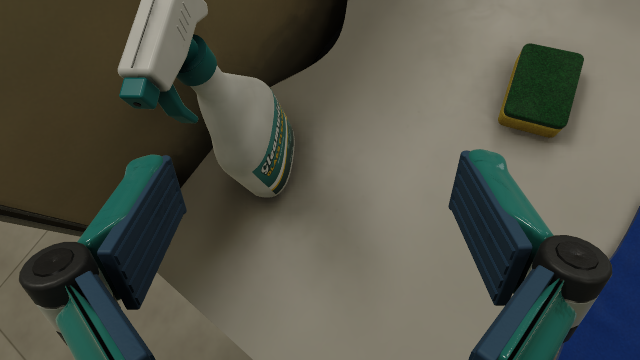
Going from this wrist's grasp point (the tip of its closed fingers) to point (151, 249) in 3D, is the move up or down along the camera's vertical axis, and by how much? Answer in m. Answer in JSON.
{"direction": "down", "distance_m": 0.021}

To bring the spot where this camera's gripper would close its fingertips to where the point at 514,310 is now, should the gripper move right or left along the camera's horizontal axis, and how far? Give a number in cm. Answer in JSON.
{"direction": "right", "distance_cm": 4.1}

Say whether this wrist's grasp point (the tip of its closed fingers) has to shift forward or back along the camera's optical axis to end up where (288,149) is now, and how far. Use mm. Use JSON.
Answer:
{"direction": "forward", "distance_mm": 319}

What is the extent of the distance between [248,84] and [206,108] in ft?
0.166

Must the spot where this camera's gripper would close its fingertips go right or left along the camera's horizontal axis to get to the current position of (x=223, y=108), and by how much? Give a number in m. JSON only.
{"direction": "left", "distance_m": 0.080}

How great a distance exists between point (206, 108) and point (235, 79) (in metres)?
0.036

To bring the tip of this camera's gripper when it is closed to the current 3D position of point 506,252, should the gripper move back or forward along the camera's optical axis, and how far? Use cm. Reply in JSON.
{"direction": "back", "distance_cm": 3.9}

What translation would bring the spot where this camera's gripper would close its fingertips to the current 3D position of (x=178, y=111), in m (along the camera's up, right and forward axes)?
(0.047, -0.096, 0.130)

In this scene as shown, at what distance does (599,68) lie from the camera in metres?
0.456

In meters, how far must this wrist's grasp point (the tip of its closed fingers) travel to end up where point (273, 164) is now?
0.281

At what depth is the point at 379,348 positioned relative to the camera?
40.8 cm

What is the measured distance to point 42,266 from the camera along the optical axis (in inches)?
3.51

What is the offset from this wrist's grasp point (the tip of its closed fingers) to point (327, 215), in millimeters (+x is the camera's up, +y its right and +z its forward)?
(-42, 10, 322)

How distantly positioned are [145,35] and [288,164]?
9.73 inches

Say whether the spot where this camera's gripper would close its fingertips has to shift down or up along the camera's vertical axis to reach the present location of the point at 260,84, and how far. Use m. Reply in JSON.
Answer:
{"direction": "up", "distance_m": 0.095}

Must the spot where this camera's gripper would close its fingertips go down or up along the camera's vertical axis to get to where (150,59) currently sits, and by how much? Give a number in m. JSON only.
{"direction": "up", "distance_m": 0.071}

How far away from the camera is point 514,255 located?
0.313 feet

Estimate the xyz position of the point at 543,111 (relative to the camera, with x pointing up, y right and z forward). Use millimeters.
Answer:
(75, 243, 420)

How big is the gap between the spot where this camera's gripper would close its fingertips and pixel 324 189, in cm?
33.3

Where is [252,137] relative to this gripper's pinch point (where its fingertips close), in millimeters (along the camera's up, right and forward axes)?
(40, -62, 226)
